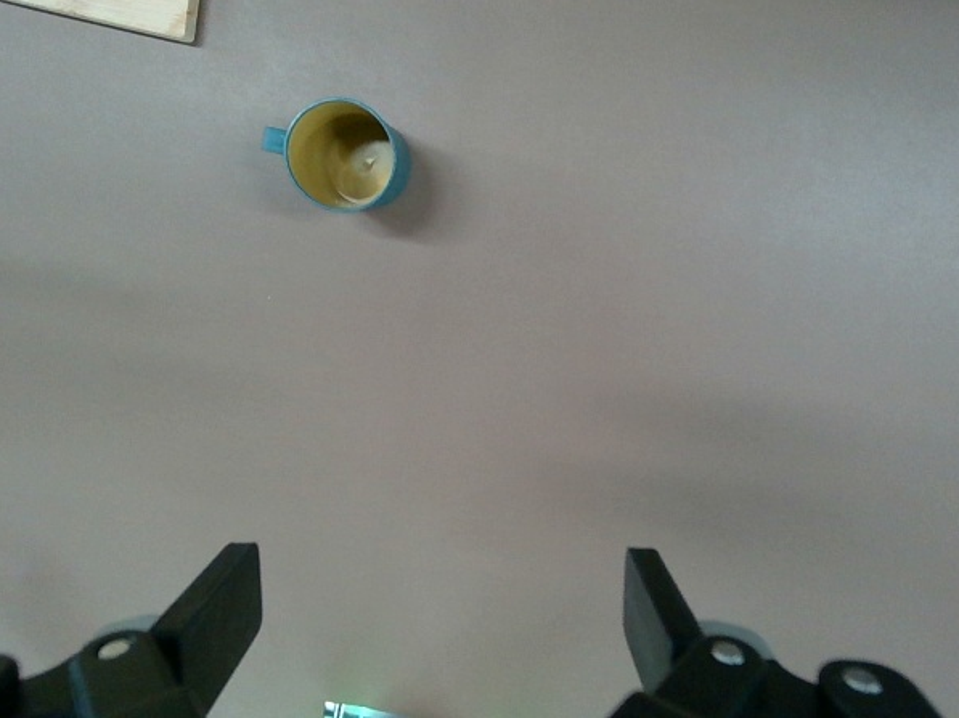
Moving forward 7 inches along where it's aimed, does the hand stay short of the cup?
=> Yes.
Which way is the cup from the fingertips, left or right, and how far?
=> 4.3 inches left.
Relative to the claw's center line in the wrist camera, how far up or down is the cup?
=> 6.6 inches up.
